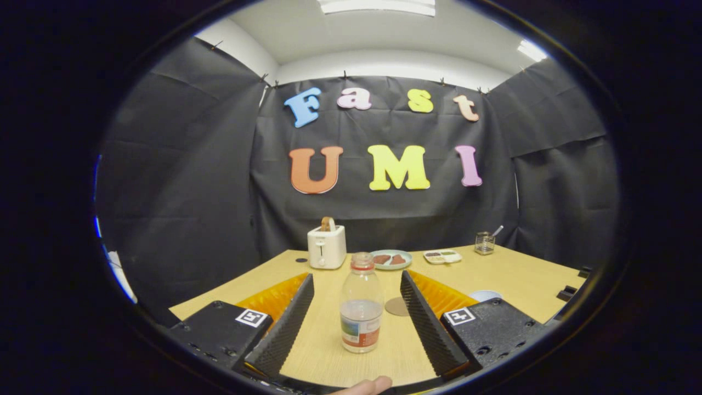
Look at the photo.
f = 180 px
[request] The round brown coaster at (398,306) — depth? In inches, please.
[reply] 14.0 inches
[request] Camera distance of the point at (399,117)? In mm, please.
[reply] 1003 millimeters
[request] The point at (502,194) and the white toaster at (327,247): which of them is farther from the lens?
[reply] The point at (502,194)
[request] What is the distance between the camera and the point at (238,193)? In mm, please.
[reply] 858 millimeters
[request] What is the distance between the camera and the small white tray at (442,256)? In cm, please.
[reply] 68.4 centimeters
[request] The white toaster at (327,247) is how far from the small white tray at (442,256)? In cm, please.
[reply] 49.0 centimeters
